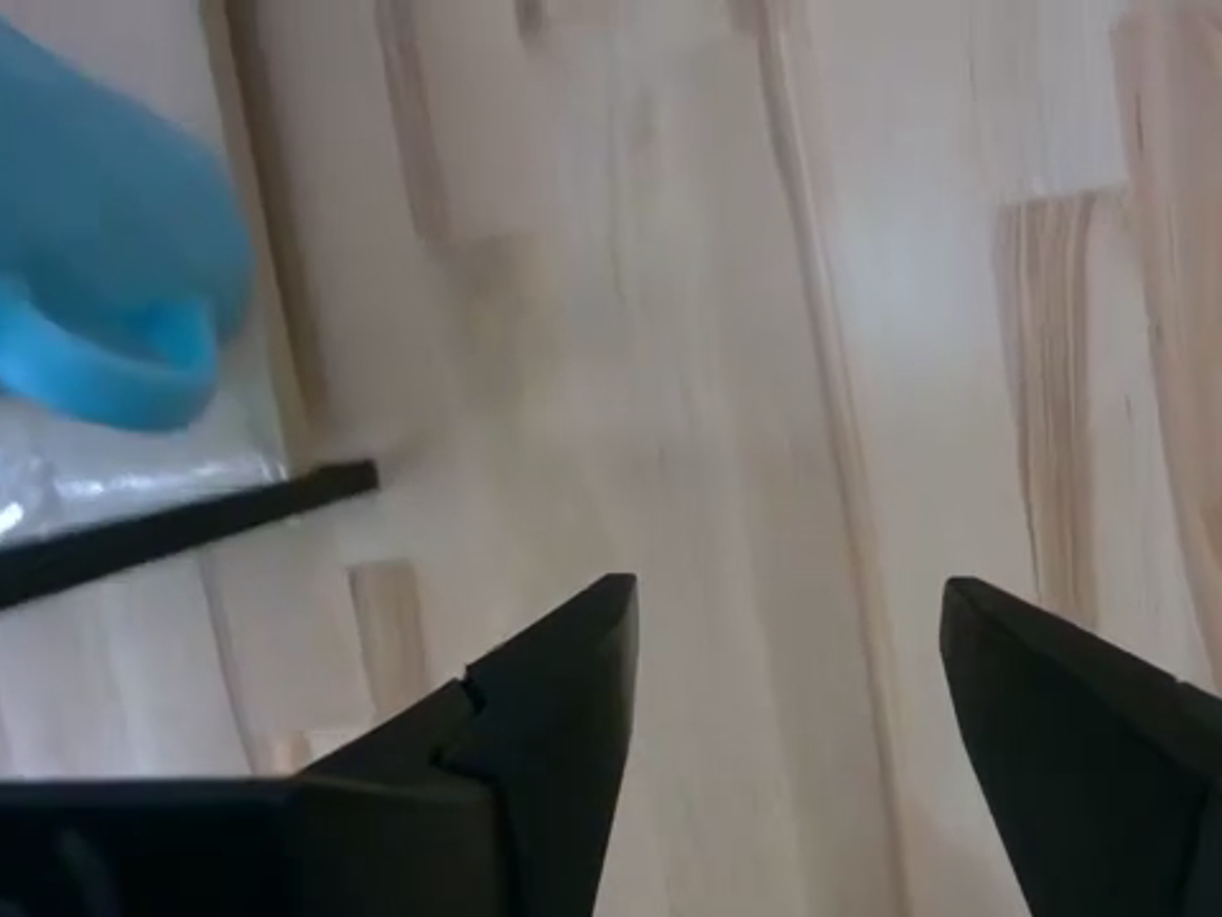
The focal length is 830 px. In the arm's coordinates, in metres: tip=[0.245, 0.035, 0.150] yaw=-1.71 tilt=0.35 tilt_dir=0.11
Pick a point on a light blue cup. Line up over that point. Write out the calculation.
Light blue cup: at (75, 250)
Going straight down, the gripper lands at: (795, 521)
Error right in the image ≈ -0.137 m
Error up in the image ≈ 0.061 m
Image right, in the arm's axes = (cos(yaw), sin(yaw)) = (cos(-1.71), sin(-1.71)) = (-0.139, -0.990)
Image up, in the arm's axes = (-sin(yaw), cos(yaw)) = (0.990, -0.139)
Move = error right × image right + error up × image up = -0.137 × (-0.139, -0.990) + 0.061 × (0.990, -0.139) = (0.079, 0.127) m
Target = tip + move = (0.245, 0.035) + (0.079, 0.127) = (0.324, 0.162) m
Distance to move = √(0.079² + 0.127²) = 0.150 m
Lined up already (within 0.02 m)? 0.150 ≥ 0.02, so no
